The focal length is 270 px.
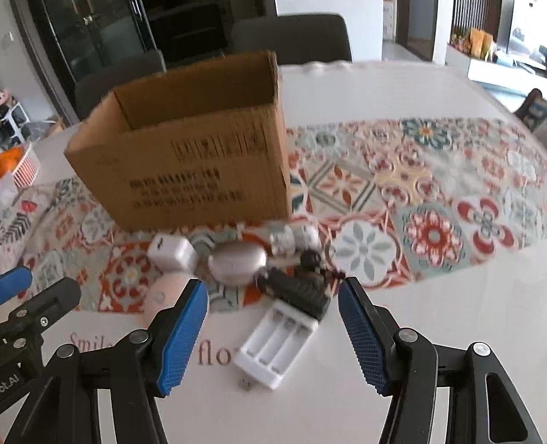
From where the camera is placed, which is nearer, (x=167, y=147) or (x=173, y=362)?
(x=173, y=362)

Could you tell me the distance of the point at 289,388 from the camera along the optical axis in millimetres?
207

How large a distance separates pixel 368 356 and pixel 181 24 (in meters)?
3.606

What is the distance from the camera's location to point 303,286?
0.238m

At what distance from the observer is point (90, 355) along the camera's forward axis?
0.217ft

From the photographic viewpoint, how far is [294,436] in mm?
179

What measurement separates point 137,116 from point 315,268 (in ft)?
1.072

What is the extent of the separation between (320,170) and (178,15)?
334.9cm

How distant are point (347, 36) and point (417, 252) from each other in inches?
29.00

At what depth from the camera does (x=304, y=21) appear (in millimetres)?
655

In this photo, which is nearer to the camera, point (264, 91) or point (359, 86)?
point (264, 91)

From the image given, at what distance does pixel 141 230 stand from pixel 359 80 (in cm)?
53.7

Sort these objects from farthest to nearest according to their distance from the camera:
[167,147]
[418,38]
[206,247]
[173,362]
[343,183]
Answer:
[418,38]
[343,183]
[206,247]
[167,147]
[173,362]

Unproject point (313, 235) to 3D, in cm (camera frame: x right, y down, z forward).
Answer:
(4.2, 1.4, 27.4)

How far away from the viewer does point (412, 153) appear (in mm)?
363

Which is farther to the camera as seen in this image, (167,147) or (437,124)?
(437,124)

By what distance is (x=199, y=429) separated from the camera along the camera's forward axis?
188mm

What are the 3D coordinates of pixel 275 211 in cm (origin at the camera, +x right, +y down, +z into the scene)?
(0.2, -1.1, 30.1)

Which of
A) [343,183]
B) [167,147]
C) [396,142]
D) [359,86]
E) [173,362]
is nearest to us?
[173,362]

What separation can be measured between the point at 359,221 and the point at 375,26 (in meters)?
1.484

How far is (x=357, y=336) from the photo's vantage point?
9.3 centimetres

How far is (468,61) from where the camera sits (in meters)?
1.558

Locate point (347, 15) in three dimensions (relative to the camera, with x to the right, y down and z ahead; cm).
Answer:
(40.9, -112.8, 110.6)
